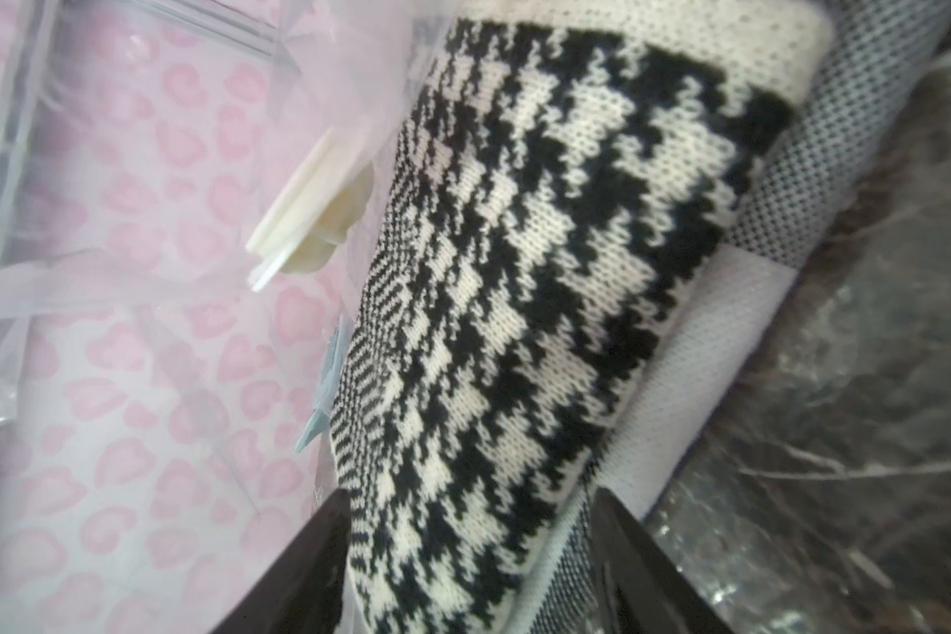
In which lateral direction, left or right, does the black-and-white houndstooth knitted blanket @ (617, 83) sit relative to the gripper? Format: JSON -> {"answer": "right"}
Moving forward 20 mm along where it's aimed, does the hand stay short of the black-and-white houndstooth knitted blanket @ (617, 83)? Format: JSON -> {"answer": true}
